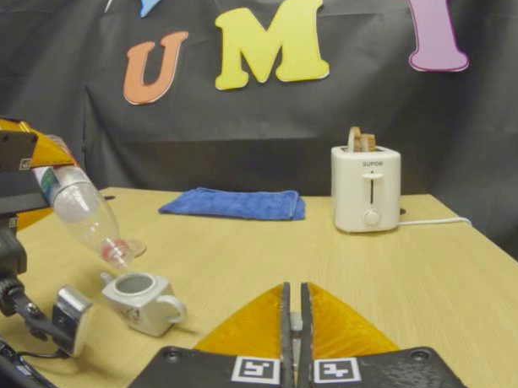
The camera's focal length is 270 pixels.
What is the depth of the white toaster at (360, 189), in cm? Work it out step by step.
Real span ~ 12.5 cm
Edge pixels: (331, 189), (400, 189)
Span in the image = 400 - 331 = 69 px
Distance = focal length * real span / span in the image = 270 * 12.5 / 69 = 48.9 cm
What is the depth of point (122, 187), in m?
0.933
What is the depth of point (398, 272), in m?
0.320
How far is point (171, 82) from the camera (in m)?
0.829
